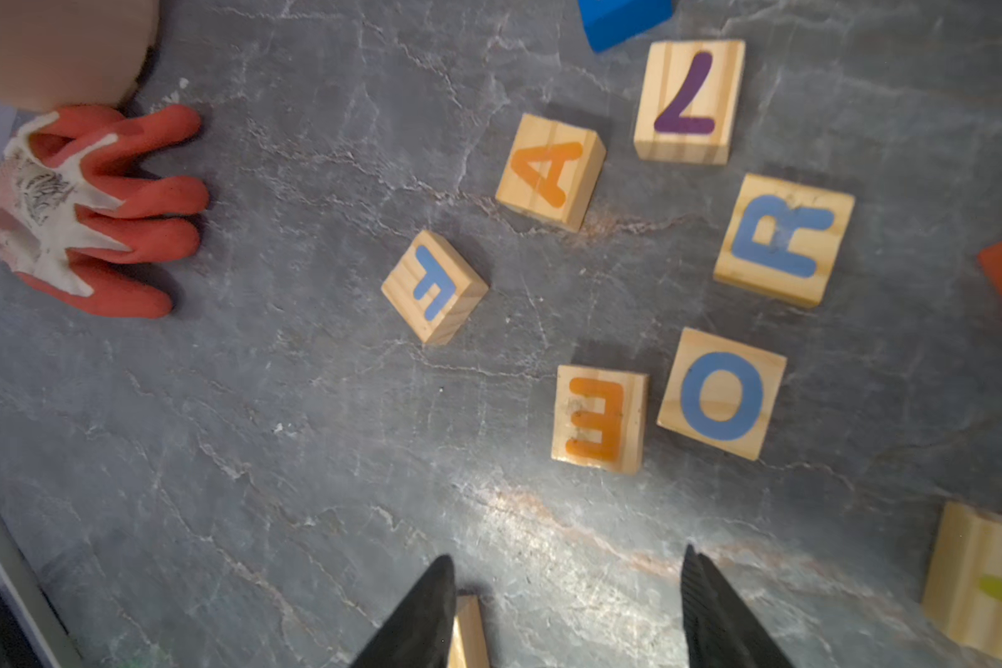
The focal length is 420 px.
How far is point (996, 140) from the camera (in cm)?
11.4
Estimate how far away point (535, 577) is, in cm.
15.4
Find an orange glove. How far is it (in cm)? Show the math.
Position in the image: (97, 219)
Endpoints: (85, 106), (85, 311)
Span in the image = 311 − 106 = 205 px
Real span ≈ 10.7 cm
Depth = focal length × real span / span in the image = 420 × 10.7 / 205 = 21.9 cm
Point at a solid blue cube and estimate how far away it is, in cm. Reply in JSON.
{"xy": [623, 2], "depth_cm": 13.7}
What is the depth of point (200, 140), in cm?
22.2
